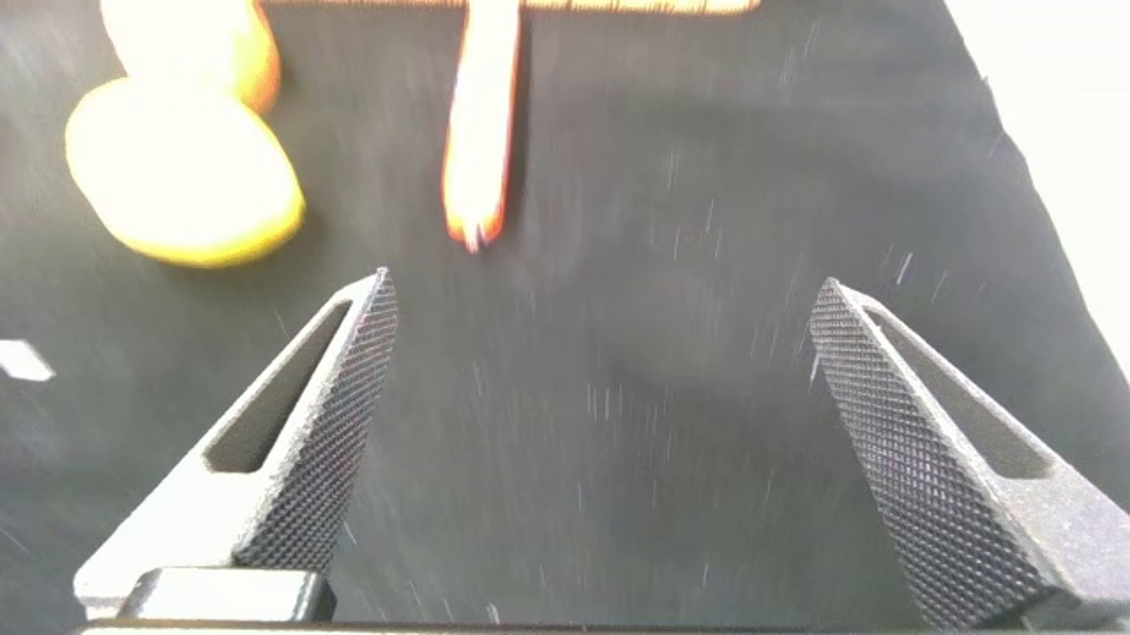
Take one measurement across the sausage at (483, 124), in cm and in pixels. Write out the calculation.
True span ≈ 3.4 cm
Edges: (448, 120), (515, 128)
Span in the image = √((515 − 448)² + (128 − 120)²) = 67 px
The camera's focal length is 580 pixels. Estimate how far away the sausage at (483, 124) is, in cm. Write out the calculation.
Depth = focal length × true span / span in the image = 580 × 3.4 / 67 = 29.4 cm
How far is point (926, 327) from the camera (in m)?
0.251
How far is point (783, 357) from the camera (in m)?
0.245
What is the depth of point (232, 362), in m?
0.243
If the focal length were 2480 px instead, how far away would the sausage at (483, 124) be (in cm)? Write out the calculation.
Depth = focal length × true span / span in the image = 2480 × 3.4 / 67 = 125.9 cm
